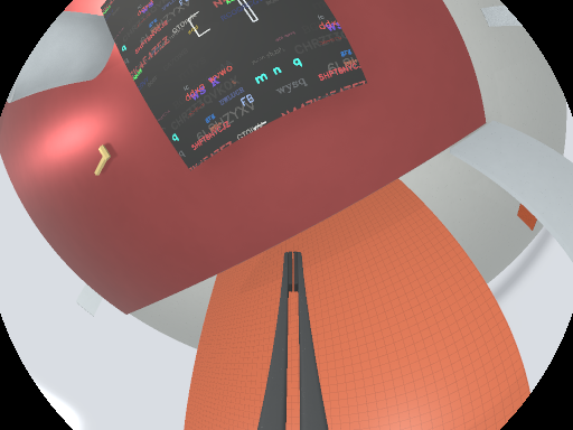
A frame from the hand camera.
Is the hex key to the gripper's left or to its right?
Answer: left
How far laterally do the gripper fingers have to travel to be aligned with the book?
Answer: left: 3.9 centimeters
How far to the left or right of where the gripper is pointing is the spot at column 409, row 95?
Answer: right: 8.8 centimeters
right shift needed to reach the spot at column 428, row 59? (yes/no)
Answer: yes
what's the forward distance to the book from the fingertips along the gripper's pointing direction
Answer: approx. 2.8 centimeters
